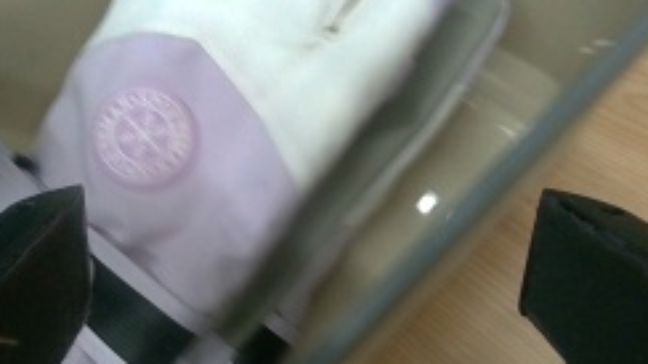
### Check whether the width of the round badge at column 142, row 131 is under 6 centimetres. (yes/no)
Yes

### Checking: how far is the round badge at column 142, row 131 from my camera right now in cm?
The camera is 17 centimetres from the round badge at column 142, row 131.

